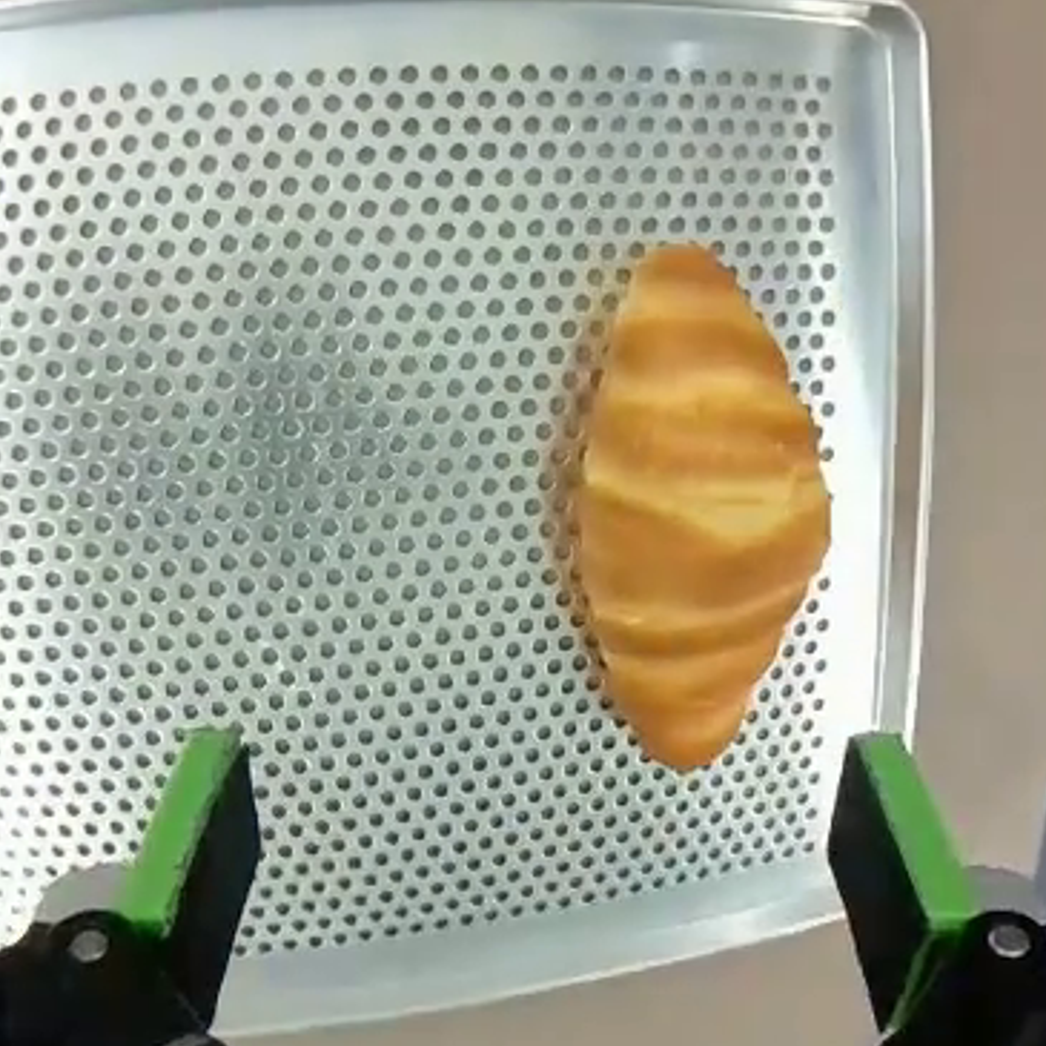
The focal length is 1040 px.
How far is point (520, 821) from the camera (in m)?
0.31
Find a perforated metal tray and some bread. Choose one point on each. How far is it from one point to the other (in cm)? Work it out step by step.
Perforated metal tray: pixel (55, 471), depth: about 25.4 cm
Bread: pixel (700, 500), depth: about 25.0 cm
Difference across the image: about 16.7 cm
Depth difference = 25.4 - 25.0 = 0.4 cm
Total distance = sqrt(difference across the image^2 + depth difference^2) = sqrt(16.7^2 + 0.4^2) = 16.7 cm
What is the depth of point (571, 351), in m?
0.28
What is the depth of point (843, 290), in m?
0.30
